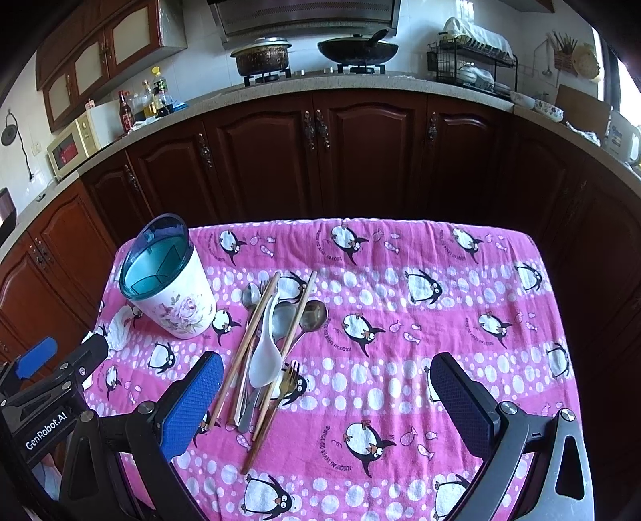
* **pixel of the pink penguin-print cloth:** x=400, y=360
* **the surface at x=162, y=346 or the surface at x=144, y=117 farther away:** the surface at x=144, y=117
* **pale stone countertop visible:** true
